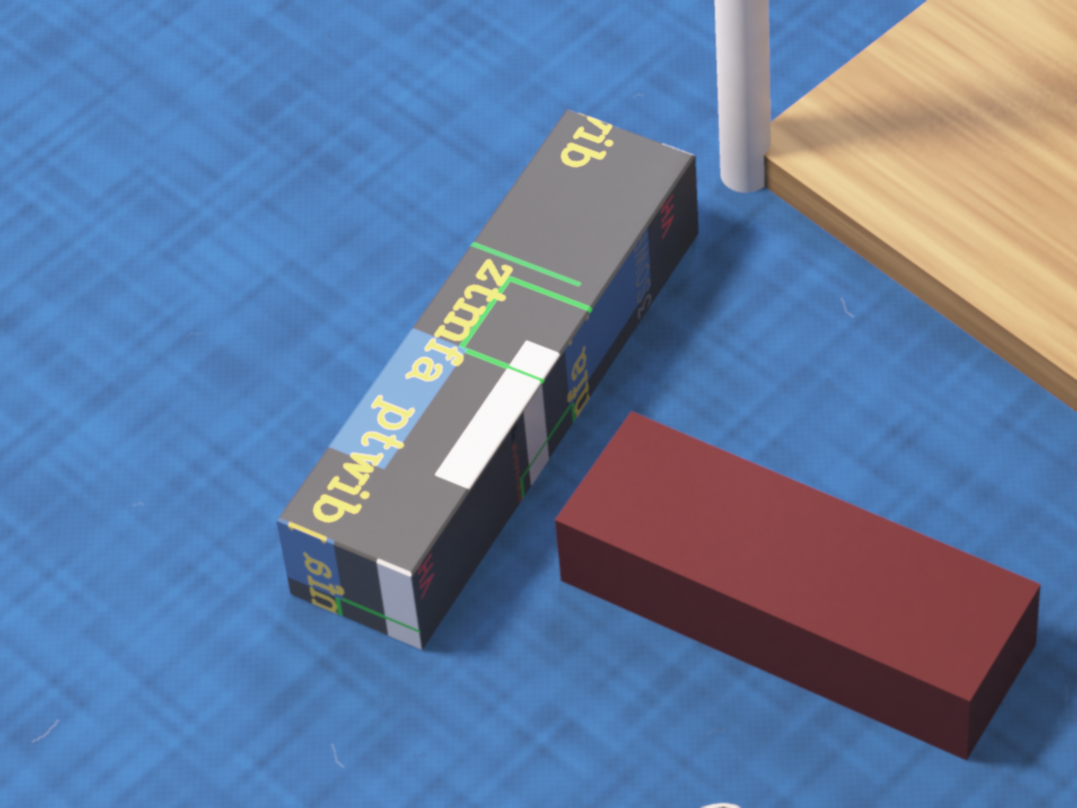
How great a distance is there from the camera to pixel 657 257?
1.18m

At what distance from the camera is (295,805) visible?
1.09 m

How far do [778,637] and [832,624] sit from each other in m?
0.02

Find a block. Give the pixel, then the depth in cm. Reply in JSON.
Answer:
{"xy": [799, 584], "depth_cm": 108.5}

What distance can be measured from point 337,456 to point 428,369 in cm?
4.1

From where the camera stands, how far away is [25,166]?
1.24 meters

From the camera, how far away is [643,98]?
1244mm

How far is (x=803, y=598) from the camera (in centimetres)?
108.2

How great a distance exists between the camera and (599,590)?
44.10 inches

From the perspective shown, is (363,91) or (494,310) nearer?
(494,310)

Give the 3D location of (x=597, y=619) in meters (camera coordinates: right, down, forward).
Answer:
(0.017, 0.063, 1.119)

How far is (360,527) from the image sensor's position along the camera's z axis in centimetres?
109.7

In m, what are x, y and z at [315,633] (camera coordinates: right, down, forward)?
(-0.065, 0.067, 1.122)

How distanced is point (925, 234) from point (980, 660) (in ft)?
0.56

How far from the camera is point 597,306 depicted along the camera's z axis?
114.6 centimetres

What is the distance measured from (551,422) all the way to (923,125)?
0.536ft

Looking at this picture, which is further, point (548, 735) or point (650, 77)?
point (650, 77)

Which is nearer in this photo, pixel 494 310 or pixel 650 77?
pixel 494 310
